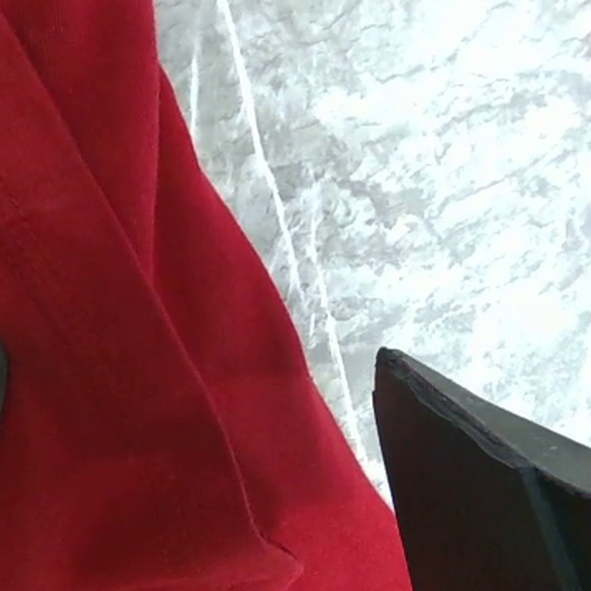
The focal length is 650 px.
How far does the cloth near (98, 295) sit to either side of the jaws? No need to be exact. Roughly 0.02 meters to the left for the cloth near (98, 295).
